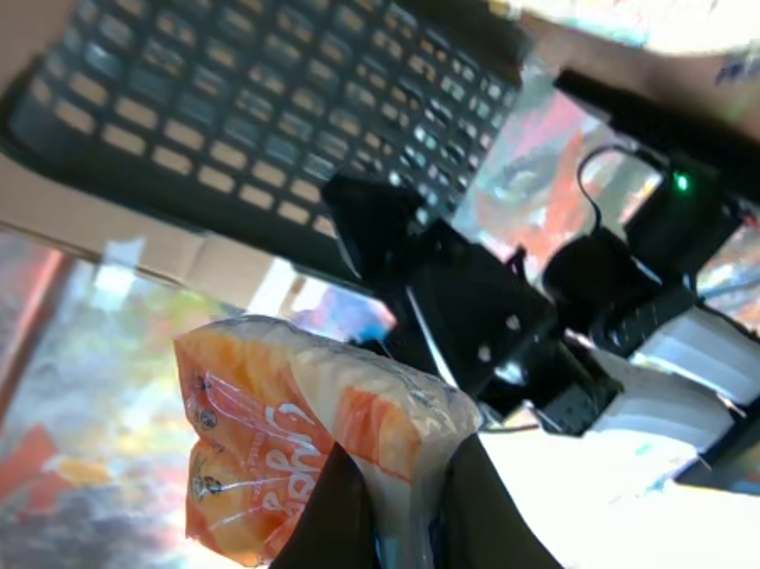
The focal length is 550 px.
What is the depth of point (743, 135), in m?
0.322
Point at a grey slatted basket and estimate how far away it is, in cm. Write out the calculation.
Position in the image: (238, 79)
Opposite edges: (72, 15), (481, 158)
Span in pixels = sqrt((481 - 72)**2 + (158 - 15)**2) = 433 px
Actual span ~ 34.9 cm
Distance from the camera = focal length * actual span / span in pixels = 550 * 34.9 / 433 = 44.3 cm
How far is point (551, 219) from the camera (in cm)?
116.5
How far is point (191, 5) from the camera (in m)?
0.382
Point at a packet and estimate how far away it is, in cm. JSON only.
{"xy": [290, 393], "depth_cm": 9.1}
